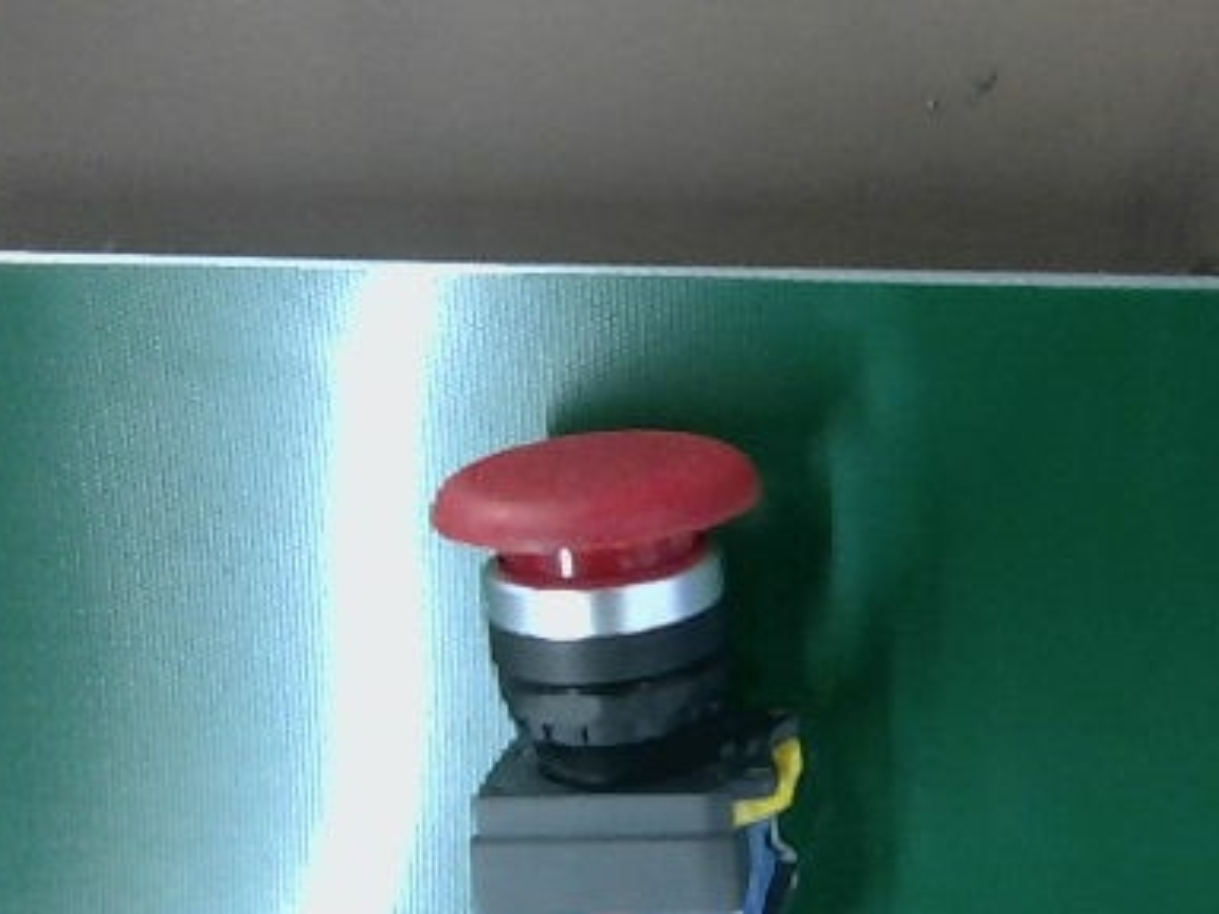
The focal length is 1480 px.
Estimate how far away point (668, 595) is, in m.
0.18
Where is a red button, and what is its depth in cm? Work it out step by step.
Position in the image: (604, 506)
Edges: (433, 509), (747, 509)
Size in pixels = 747 - 433 = 314 px
Physical size ≈ 3.8 cm
Distance from the camera = focal length × physical size / size in pixels = 1480 × 3.8 / 314 = 17.9 cm
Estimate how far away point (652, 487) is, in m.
0.17
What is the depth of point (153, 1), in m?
0.27
